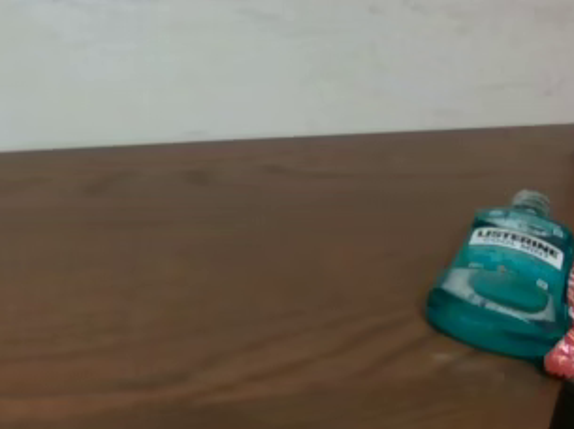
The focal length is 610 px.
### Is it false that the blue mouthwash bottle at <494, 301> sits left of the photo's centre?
yes

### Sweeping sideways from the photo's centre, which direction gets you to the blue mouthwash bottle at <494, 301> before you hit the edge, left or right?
right

